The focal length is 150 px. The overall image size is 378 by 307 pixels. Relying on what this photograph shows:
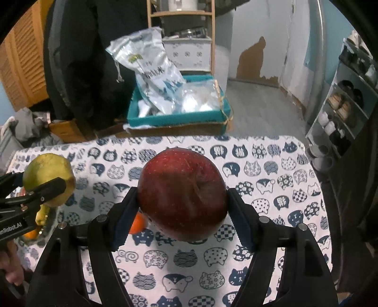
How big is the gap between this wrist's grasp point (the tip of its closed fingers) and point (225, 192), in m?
0.040

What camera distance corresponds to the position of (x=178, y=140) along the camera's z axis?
0.334 m

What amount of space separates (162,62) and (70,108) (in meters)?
0.490

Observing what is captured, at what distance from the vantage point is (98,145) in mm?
336

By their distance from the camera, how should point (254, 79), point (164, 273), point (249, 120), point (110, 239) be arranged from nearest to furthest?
point (110, 239) < point (164, 273) < point (249, 120) < point (254, 79)

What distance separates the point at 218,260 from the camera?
19.5 centimetres

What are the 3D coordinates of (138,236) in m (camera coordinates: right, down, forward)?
(-0.080, 0.152, 0.226)

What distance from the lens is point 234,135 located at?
0.906 metres

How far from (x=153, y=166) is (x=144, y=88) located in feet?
1.517

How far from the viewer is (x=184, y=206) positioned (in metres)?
0.087

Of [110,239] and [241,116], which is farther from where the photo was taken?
[241,116]

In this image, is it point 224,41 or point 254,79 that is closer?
point 224,41

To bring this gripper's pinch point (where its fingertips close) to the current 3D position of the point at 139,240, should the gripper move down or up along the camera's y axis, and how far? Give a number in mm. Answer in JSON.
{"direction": "down", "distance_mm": 122}

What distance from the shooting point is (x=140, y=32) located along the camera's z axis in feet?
1.207

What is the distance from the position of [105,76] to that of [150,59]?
0.214 metres

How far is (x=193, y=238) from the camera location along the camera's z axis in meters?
0.092

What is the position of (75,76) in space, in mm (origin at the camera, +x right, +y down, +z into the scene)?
(-405, -289, 382)

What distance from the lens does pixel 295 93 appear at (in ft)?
3.758

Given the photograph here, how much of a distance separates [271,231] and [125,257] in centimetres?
24.9

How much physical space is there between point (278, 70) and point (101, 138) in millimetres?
1857

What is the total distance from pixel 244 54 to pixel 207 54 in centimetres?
97.2

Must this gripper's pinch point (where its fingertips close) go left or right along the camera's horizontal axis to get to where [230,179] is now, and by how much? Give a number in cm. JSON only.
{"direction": "right", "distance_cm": 10.0}

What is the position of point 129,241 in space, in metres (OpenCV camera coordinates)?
(-0.098, 0.163, 0.218)

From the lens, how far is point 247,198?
0.868ft

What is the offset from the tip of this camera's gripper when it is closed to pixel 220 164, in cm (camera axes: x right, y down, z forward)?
(8.0, -1.2, 17.9)

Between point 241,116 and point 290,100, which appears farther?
point 290,100

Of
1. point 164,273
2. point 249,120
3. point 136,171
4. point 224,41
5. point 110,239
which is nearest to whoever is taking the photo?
point 110,239
